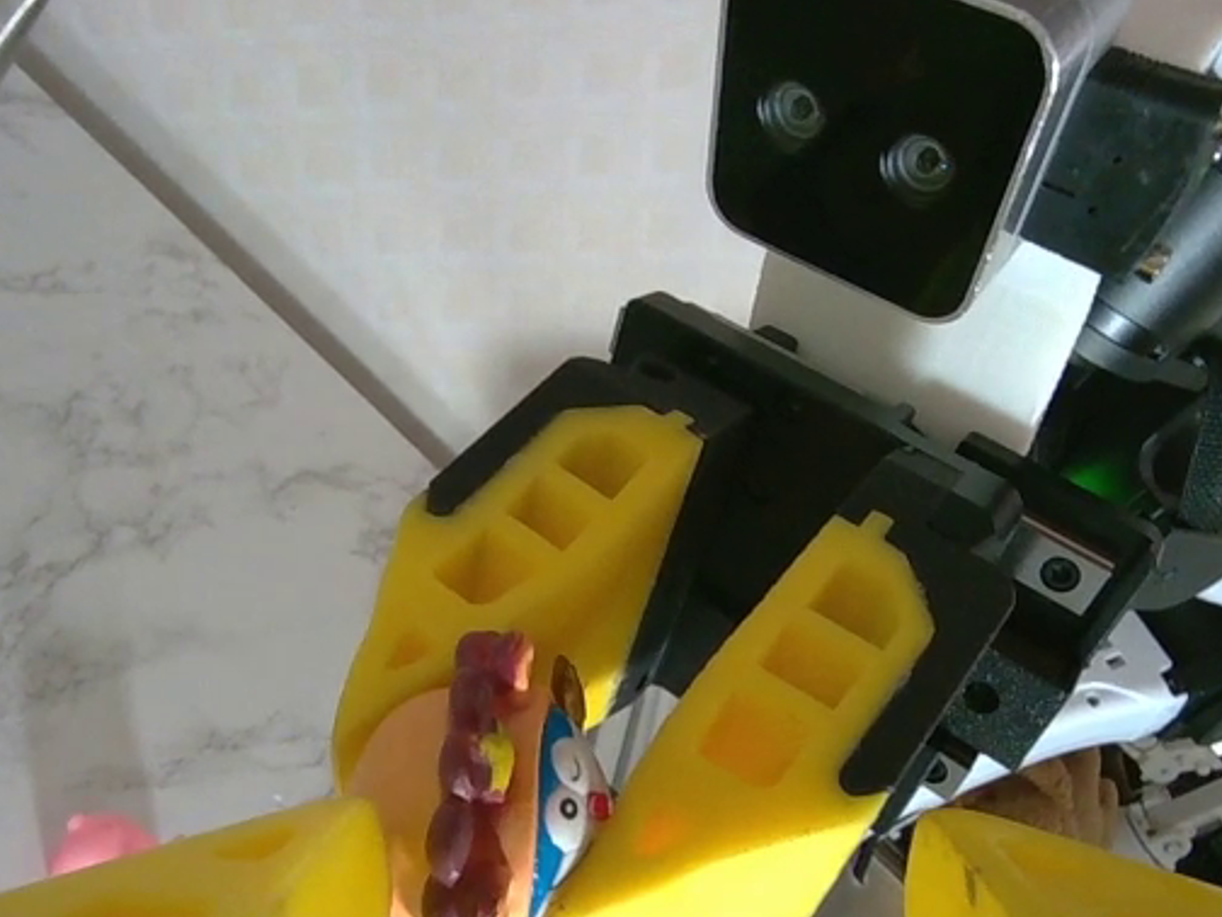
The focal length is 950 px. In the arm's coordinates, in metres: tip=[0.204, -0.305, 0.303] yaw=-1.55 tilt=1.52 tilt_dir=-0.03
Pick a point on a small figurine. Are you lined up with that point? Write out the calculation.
Small figurine: at (490, 818)
Going straight down, the gripper lands at: (614, 879)
Error right in the image ≈ -0.015 m
Error up in the image ≈ -0.001 m
Image right, in the arm's axes = (cos(yaw), sin(yaw)) = (cos(-1.55), sin(-1.55)) = (0.021, -1.000)
Image up, in the arm's axes = (-sin(yaw), cos(yaw)) = (1.000, 0.021)
Move = error right × image right + error up × image up = -0.015 × (0.021, -1.000) + (-0.001) × (1.000, 0.021) = (-0.001, 0.015) m
New position = tip + move = (0.204, -0.305) + (-0.001, 0.015) = (0.203, -0.290) m
Distance to move = √((-0.001)² + 0.015²) = 0.015 m
Lined up (within 0.02 m)? 0.015 < 0.02, so yes
